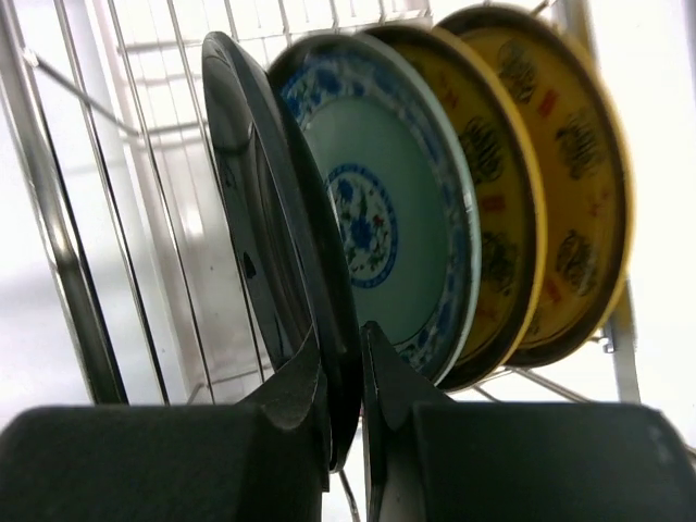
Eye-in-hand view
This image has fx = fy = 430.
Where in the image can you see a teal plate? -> (381, 218)
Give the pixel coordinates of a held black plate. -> (273, 218)
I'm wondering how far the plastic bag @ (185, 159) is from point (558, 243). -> No plastic bag in view, so I can't say.
